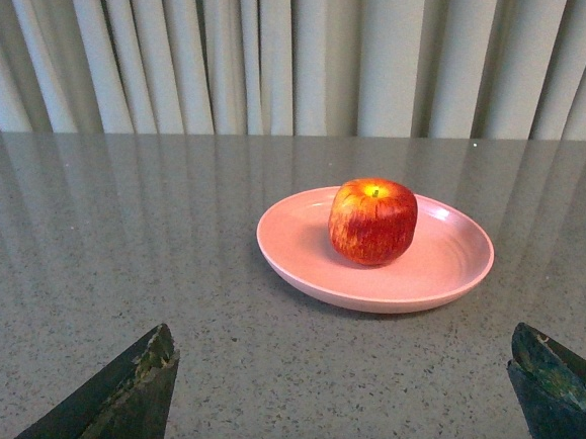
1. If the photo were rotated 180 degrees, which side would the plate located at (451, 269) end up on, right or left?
Left
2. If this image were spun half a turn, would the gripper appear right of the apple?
Yes
